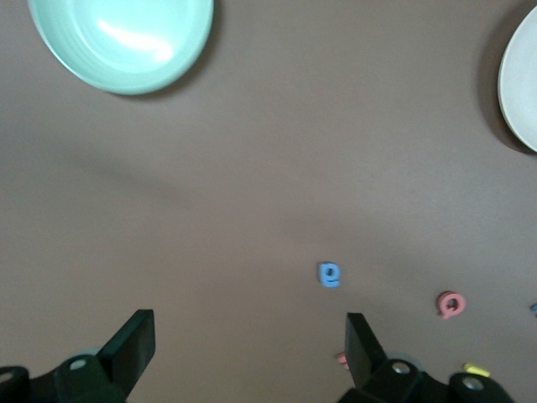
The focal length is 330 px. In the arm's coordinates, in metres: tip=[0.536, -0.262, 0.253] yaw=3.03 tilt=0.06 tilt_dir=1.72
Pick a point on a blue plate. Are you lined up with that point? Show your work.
Blue plate: at (127, 46)
Going straight down, the gripper lands at: (260, 223)
Gap right in the image ≈ -0.151 m
Gap up in the image ≈ 0.216 m
Image right, in the arm's axes = (cos(yaw), sin(yaw)) = (cos(3.03), sin(3.03)) = (-0.994, 0.111)
Image up, in the arm's axes = (-sin(yaw), cos(yaw)) = (-0.111, -0.994)
Move = gap right × image right + gap up × image up = -0.151 × (-0.994, 0.111) + 0.216 × (-0.111, -0.994) = (0.126, -0.231) m
New position = tip + move = (0.536, -0.262) + (0.126, -0.231) = (0.662, -0.493) m
Distance to move = √(0.126² + (-0.231)²) = 0.263 m
Lined up (within 0.02 m)? 0.263 ≥ 0.02, so no
